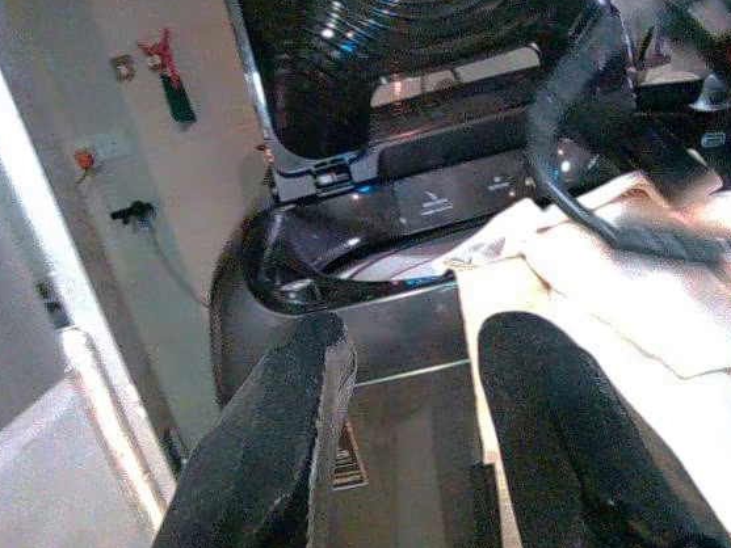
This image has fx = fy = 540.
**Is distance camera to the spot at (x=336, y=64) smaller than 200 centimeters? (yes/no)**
Yes

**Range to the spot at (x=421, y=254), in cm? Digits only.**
73.5

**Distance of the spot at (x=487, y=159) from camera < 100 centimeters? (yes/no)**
Yes

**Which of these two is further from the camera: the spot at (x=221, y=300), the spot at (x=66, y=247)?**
spot at (x=221, y=300)

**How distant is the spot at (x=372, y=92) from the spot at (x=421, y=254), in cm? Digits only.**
22.6

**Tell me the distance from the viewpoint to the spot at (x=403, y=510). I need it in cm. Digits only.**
35.5

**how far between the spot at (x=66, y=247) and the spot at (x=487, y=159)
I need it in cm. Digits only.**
53.9

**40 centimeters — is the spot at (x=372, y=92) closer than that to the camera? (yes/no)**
No

